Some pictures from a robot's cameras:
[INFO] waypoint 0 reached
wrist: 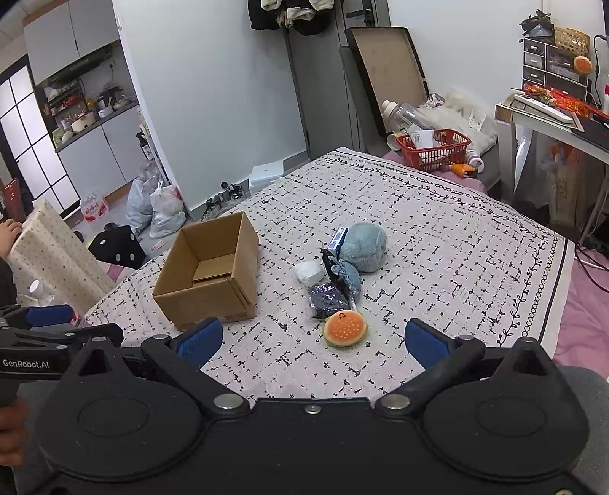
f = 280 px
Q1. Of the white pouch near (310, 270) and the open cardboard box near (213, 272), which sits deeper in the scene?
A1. open cardboard box

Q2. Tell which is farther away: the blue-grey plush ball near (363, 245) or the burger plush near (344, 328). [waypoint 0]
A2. blue-grey plush ball

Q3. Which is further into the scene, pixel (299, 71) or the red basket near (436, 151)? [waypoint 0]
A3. pixel (299, 71)

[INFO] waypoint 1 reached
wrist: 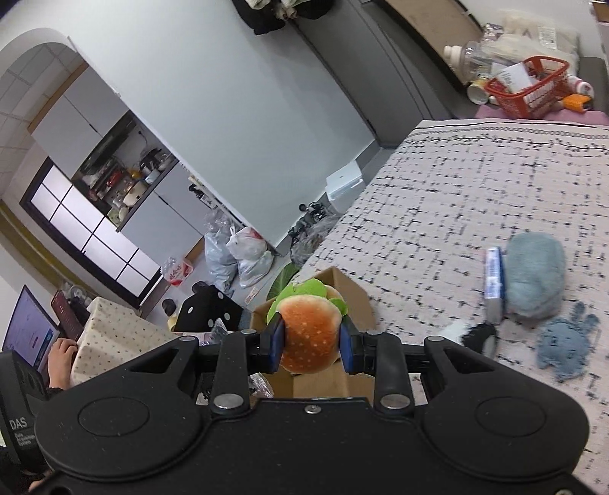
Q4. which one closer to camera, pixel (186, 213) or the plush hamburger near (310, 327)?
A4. plush hamburger near (310, 327)

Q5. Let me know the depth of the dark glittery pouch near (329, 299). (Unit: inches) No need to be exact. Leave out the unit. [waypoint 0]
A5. 17

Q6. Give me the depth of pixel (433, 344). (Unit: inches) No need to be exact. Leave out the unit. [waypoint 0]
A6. 4

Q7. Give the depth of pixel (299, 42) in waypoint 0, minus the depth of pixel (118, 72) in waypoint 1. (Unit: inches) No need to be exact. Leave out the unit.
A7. 18

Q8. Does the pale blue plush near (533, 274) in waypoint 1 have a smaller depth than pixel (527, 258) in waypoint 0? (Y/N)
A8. Y.

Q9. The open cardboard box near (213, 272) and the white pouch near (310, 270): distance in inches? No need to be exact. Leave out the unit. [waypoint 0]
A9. 9

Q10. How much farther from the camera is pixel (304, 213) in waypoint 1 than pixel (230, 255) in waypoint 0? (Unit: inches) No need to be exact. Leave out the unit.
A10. 37

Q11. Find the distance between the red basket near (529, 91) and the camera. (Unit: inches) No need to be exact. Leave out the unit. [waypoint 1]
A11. 14

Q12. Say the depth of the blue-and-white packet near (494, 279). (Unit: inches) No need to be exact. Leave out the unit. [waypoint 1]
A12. 10

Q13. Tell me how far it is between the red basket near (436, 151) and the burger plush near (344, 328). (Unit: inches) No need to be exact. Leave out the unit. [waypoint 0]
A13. 23

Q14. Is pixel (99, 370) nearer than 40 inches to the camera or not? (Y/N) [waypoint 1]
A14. Y.

